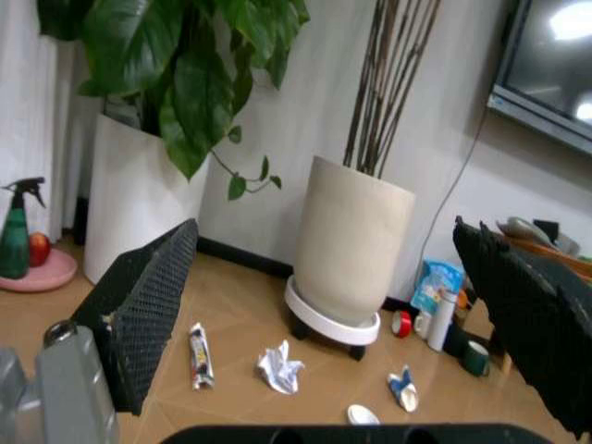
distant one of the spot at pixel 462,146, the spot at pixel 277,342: spot at pixel 462,146
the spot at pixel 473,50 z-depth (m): 1.48
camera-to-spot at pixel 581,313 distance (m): 0.08
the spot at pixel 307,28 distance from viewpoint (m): 1.38
